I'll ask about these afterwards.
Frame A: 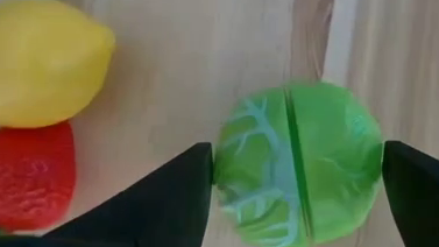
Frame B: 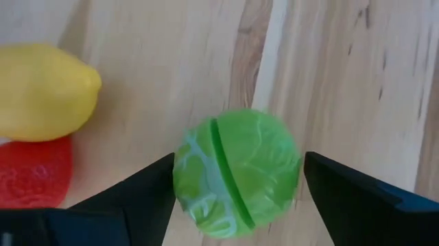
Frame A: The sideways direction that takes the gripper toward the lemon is left.
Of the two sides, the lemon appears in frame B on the left.
